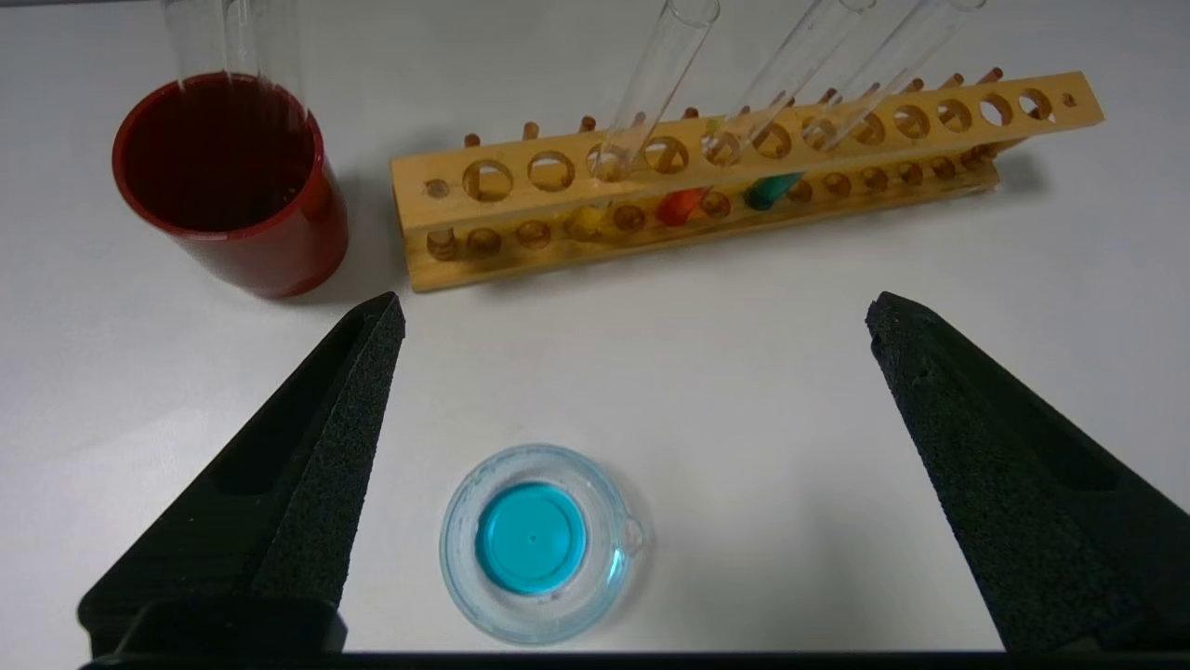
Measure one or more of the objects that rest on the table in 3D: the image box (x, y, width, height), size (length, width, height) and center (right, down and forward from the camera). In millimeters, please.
1. red cup: [112, 73, 236, 225], [81, 79, 90], [-167, -64, 293] mm

